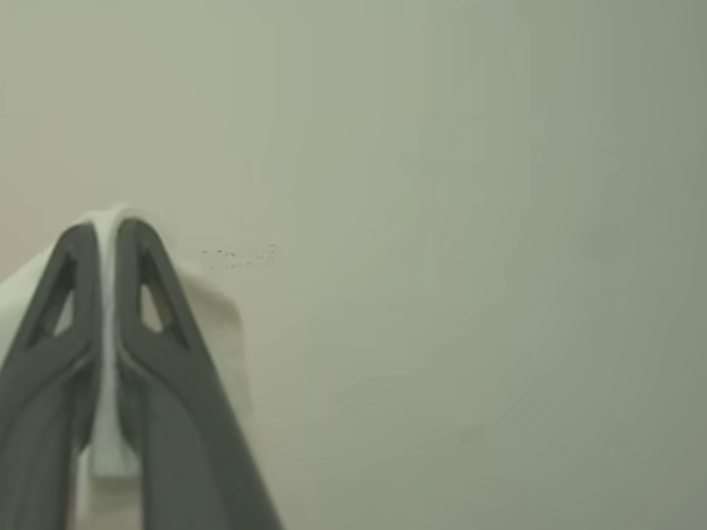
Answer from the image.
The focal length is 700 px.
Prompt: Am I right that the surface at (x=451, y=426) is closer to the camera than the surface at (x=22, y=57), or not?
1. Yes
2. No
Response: 2

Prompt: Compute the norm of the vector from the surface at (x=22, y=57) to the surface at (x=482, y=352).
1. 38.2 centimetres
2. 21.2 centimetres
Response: 2

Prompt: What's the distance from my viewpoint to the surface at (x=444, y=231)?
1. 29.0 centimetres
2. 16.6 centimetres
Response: 1

